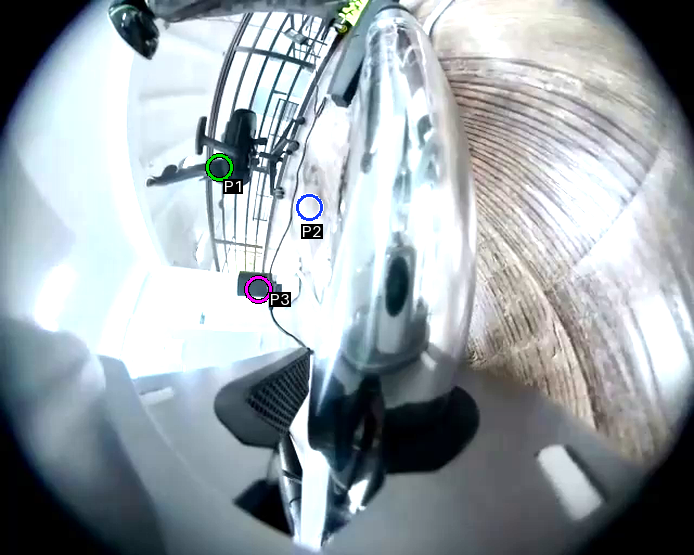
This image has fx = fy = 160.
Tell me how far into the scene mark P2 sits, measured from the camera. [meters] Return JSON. {"result_m": 0.41}
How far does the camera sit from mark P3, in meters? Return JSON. {"result_m": 1.20}
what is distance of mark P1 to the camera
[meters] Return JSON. {"result_m": 0.85}
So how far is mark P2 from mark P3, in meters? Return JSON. {"result_m": 1.04}
